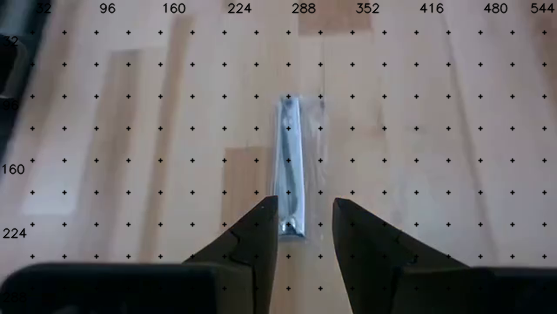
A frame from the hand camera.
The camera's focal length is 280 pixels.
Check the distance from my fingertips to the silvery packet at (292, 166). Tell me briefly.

It's 1.6 inches.

